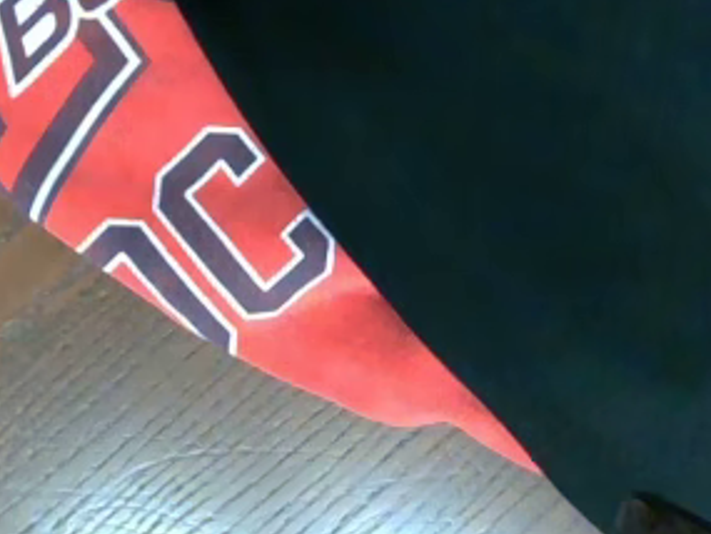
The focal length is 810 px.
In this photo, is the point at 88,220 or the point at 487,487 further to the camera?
the point at 487,487

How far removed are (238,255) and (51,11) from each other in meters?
0.076

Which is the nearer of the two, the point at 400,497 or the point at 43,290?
the point at 43,290

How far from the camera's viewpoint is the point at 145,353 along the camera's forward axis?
211 millimetres

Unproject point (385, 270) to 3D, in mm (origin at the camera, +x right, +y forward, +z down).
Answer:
(7, 211, 1)

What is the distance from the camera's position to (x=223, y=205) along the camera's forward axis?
202 mm

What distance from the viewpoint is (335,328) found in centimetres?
21.1

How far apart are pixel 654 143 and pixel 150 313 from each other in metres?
0.135

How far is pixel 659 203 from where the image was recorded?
0.728ft

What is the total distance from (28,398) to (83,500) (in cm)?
3.2

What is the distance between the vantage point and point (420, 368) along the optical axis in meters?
0.218

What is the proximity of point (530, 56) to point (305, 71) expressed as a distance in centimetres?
5.6

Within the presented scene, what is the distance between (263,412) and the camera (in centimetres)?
22.0

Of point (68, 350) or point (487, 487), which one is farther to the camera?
point (487, 487)

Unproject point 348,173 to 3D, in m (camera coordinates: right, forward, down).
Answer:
(-0.003, 0.206, -0.023)

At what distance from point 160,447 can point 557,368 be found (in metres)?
0.106

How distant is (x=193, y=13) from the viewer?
7.74 inches

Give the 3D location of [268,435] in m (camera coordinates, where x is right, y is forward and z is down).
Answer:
(-0.024, 0.221, 0.046)

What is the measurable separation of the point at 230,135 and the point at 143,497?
0.101 meters

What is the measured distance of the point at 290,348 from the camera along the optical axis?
211mm

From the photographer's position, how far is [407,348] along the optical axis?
0.709ft
